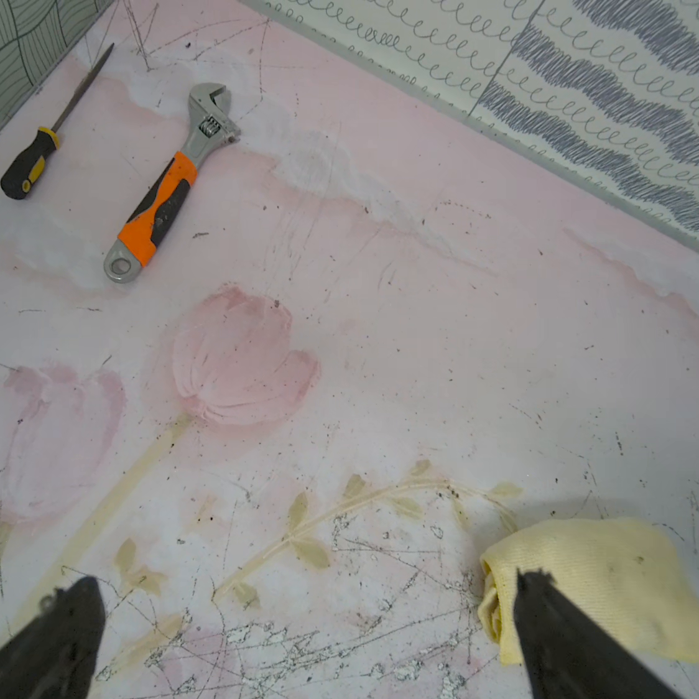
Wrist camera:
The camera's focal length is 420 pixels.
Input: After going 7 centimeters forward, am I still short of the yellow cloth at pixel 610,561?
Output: Yes.
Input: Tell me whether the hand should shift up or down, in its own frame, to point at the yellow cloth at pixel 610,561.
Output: Go down.
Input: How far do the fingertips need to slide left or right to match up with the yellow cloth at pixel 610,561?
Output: Probably 20.7 centimeters to the right.
